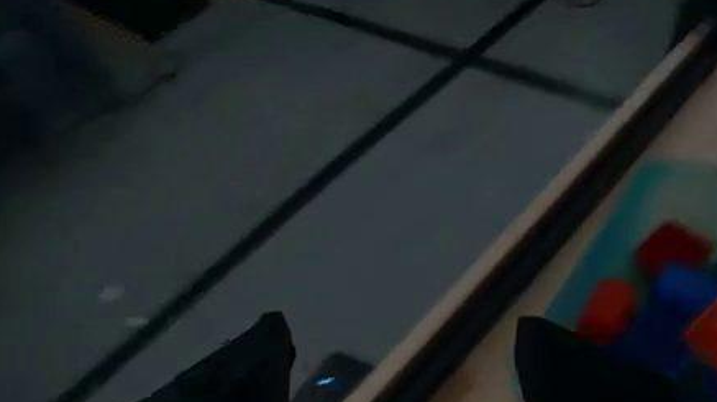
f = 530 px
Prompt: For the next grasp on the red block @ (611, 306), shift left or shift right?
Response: Should be right.

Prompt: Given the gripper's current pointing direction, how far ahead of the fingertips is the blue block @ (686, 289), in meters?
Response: 0.175 meters.

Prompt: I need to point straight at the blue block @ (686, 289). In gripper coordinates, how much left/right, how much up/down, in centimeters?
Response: The gripper should go 17.0 centimeters to the right and 6.6 centimeters down.

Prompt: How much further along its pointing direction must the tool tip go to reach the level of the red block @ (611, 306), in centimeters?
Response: The red block @ (611, 306) is 17.8 centimeters ahead.

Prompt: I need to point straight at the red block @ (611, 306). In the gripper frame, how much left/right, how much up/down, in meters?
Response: In gripper coordinates, pointing the fingers straight at the red block @ (611, 306) calls for a shift of 0.130 meters to the right and 0.078 meters down.

